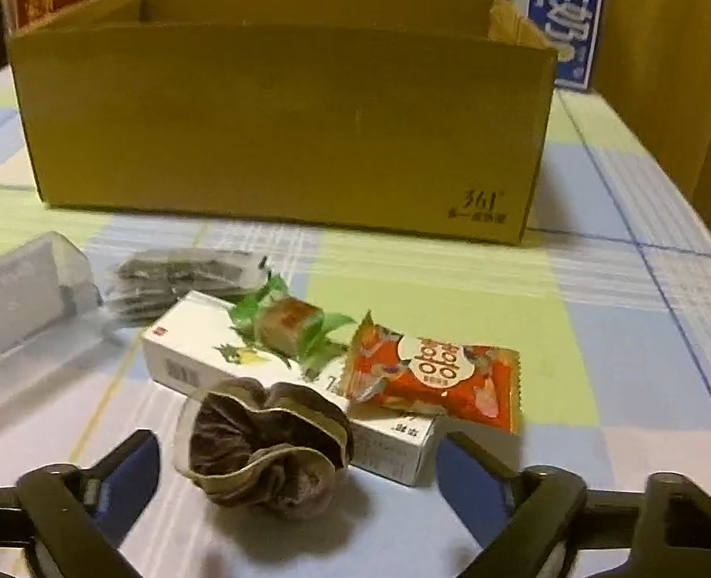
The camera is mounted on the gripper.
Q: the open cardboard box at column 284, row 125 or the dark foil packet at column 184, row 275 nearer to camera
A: dark foil packet
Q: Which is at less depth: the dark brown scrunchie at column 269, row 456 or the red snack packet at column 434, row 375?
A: dark brown scrunchie
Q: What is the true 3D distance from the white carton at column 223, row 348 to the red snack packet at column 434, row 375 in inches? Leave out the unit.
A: 3.5
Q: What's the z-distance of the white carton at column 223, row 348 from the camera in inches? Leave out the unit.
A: 9.2
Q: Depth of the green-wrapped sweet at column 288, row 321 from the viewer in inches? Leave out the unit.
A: 9.0
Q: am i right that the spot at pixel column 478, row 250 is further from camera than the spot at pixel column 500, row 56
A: yes
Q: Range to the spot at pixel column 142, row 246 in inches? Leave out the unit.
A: 13.5
